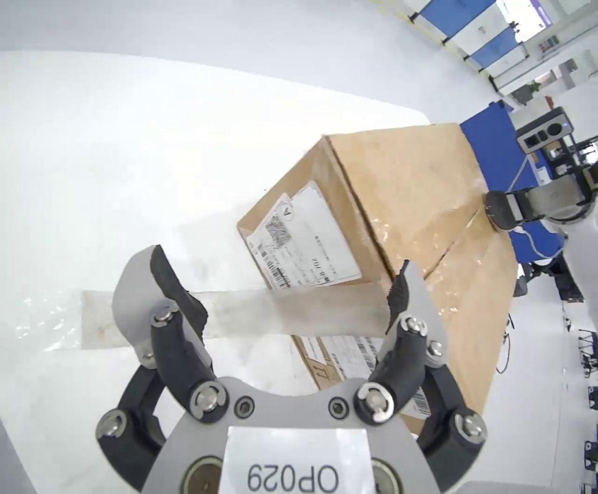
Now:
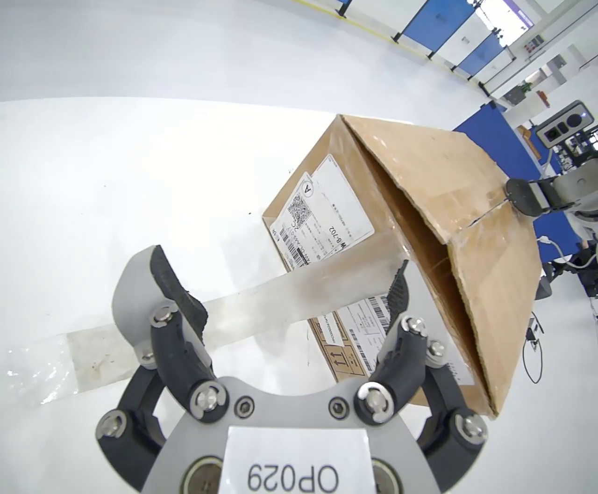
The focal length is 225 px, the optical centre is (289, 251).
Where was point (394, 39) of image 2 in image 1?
[410, 18]
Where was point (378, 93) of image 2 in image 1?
[387, 74]
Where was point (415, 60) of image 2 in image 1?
[428, 43]
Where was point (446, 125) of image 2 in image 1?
[451, 117]
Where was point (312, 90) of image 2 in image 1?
[321, 63]
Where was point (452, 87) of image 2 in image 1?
[462, 77]
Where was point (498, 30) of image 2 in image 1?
[515, 24]
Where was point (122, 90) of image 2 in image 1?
[120, 42]
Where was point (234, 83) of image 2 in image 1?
[240, 46]
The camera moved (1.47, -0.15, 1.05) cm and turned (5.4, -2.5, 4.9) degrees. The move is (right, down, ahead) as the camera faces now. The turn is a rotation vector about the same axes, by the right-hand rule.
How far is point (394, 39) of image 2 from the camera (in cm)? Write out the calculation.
In image 1: (410, 18)
Lens distortion: too large to triangulate
Estimated depth ≈ 335.8 cm
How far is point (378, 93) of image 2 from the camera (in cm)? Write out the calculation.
In image 1: (387, 74)
Lens distortion: too large to triangulate
Estimated depth ≈ 230.8 cm
